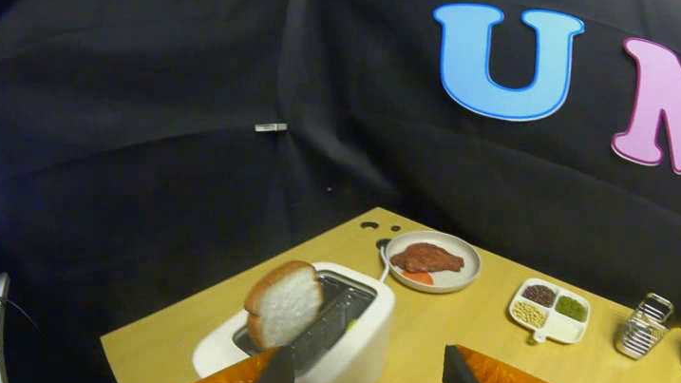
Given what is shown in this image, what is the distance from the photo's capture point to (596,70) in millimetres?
418

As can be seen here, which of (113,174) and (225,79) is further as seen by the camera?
(225,79)

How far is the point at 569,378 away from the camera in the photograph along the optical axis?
290mm

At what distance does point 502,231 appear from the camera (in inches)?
26.34

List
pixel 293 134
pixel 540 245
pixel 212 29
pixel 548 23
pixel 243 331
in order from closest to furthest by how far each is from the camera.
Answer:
pixel 243 331
pixel 548 23
pixel 540 245
pixel 212 29
pixel 293 134

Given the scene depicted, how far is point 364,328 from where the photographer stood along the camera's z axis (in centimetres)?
25.9

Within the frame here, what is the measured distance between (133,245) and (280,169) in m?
0.54

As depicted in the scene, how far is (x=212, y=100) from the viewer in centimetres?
78.8

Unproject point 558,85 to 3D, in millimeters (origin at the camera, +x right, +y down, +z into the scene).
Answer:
(428, -271, 489)

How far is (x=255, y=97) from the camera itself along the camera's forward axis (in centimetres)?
88.9

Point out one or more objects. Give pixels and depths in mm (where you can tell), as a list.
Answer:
- white toaster (319, 371): 205 mm
- brown patty (431, 259): 589 mm
- wire rack (643, 326)
- divided dish (549, 312): 425 mm

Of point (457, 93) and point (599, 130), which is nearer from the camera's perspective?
point (599, 130)

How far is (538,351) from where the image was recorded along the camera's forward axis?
361 millimetres

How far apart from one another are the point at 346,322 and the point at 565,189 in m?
0.57

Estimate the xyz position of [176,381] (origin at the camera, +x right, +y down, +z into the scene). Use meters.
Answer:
(-0.245, 0.289, 0.313)

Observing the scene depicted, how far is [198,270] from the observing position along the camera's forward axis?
2.850 ft

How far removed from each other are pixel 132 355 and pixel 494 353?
0.58m

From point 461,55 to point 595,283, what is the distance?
0.69m
